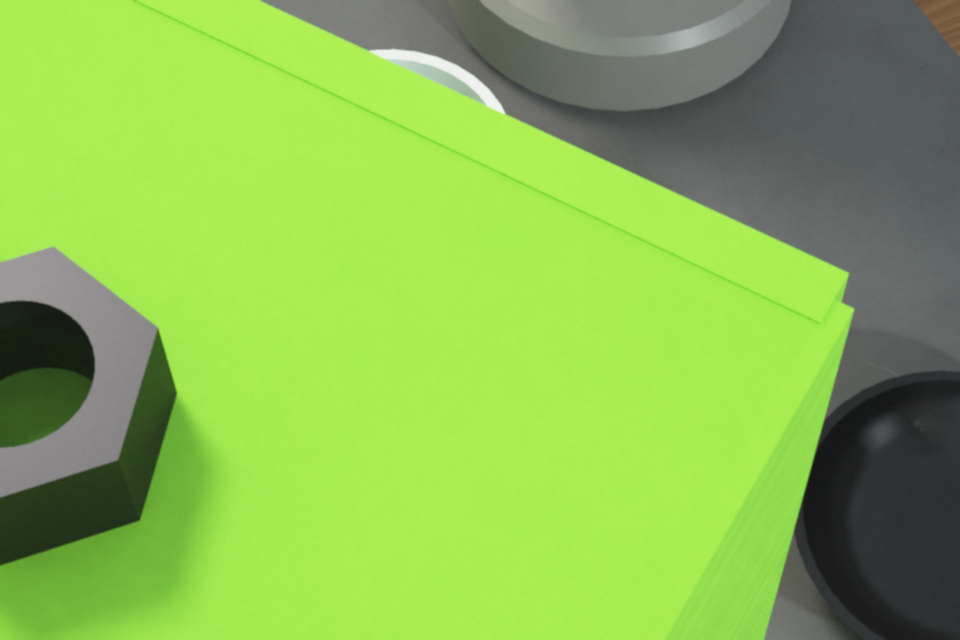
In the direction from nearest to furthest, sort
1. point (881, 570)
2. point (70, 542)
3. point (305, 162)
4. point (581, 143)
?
point (70, 542), point (305, 162), point (881, 570), point (581, 143)

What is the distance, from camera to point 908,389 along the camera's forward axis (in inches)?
22.51

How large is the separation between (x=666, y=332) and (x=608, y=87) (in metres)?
0.313

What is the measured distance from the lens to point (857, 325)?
1.982 ft

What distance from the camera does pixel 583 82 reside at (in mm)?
630

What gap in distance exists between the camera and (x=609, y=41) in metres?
0.616

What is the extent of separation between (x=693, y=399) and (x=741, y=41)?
0.329 metres

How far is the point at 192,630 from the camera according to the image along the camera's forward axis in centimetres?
30.1

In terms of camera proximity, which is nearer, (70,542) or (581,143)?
(70,542)

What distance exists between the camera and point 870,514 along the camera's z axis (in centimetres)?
56.8

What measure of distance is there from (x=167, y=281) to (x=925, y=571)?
0.294 m

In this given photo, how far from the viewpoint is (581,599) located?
30.3 cm

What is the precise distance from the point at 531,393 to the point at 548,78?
12.83 inches

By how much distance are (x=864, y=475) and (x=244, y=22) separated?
10.91 inches

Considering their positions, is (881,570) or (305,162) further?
(881,570)

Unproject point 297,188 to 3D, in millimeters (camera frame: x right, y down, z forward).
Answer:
(-30, -22, 341)

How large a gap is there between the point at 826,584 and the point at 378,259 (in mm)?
246

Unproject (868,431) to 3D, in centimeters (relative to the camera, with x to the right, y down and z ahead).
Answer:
(10.8, 3.1, 57.3)

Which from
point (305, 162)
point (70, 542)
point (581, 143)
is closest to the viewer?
point (70, 542)

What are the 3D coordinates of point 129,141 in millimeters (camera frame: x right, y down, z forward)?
(-59, -30, 346)

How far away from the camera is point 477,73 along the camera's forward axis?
653 millimetres

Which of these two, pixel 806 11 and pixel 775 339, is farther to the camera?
pixel 806 11

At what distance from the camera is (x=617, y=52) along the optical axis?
61.7 centimetres
